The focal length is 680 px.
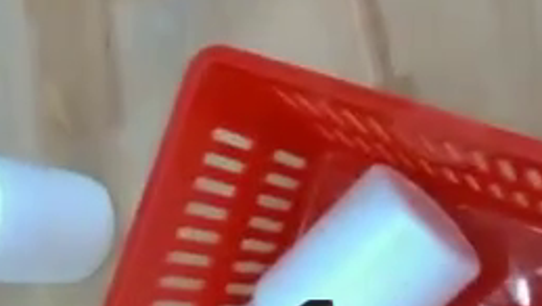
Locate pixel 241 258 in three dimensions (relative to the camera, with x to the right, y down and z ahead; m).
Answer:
(-0.008, 0.032, 0.208)

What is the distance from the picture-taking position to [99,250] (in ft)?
0.847

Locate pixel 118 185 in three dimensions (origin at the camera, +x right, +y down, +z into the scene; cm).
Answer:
(-5.4, 1.3, 26.6)

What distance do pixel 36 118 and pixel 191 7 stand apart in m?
0.079

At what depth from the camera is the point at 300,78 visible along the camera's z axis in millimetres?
167

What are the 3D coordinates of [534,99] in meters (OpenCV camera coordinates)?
(0.077, -0.016, 0.191)

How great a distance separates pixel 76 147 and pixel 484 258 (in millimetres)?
164

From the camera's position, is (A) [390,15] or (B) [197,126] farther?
(A) [390,15]

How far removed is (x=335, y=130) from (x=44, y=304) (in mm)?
145

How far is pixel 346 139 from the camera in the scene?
0.647 ft

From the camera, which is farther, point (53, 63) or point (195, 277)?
point (53, 63)

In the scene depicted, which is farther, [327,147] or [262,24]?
[262,24]

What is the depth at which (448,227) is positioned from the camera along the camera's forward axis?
171 mm

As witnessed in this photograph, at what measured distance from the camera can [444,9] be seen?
0.212 meters

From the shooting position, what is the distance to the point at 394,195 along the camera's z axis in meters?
0.165

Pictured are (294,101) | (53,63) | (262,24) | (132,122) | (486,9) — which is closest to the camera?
(294,101)

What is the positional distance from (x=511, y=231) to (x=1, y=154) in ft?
0.685

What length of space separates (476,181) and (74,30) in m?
0.184

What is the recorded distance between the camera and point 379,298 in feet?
0.539

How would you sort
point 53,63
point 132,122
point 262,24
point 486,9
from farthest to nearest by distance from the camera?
1. point 53,63
2. point 132,122
3. point 262,24
4. point 486,9

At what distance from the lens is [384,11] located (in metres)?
0.223

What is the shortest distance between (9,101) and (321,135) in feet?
0.499

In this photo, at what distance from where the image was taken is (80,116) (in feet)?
0.925
